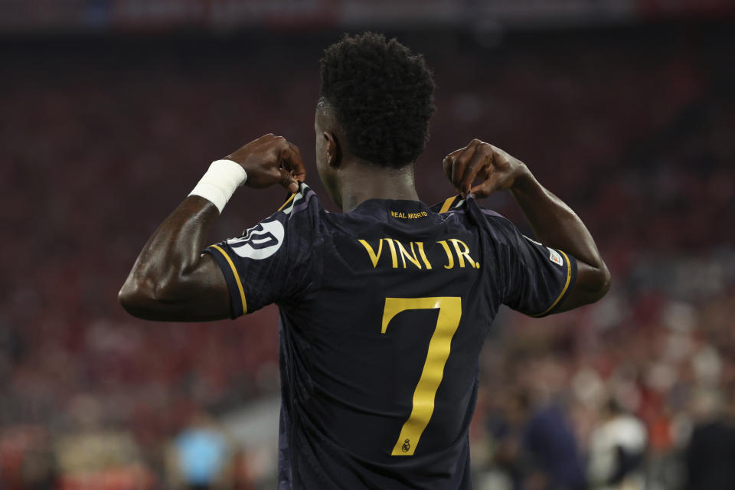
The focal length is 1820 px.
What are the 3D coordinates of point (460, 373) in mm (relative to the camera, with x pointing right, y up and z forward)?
(201, -277, 3936)

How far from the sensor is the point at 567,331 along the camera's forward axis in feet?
71.6

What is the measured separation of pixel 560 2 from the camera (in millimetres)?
30328

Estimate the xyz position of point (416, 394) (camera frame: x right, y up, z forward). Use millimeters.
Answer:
(101, -310, 3781)

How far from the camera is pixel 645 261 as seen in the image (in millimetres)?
24734

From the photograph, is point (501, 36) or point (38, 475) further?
point (501, 36)

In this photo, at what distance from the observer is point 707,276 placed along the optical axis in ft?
76.4

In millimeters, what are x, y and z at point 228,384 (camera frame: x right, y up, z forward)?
(-1840, -1850, 24156)

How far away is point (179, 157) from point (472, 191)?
31057mm

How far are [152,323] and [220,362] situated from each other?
116 inches

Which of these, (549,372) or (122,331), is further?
(122,331)

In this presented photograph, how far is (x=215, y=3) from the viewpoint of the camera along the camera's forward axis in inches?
1232

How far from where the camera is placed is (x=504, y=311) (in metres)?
23.8

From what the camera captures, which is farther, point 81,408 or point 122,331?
point 122,331

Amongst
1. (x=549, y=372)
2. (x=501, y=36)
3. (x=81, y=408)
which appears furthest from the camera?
(x=501, y=36)

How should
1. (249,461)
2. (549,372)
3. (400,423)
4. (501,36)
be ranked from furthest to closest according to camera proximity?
(501,36) > (249,461) > (549,372) > (400,423)

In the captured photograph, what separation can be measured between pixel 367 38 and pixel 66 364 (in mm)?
22959

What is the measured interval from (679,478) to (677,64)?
20461mm

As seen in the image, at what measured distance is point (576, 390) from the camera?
17672 mm

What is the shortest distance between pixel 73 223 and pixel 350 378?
1205 inches

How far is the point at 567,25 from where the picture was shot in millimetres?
33844

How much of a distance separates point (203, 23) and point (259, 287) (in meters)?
28.1

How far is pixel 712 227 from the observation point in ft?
85.7
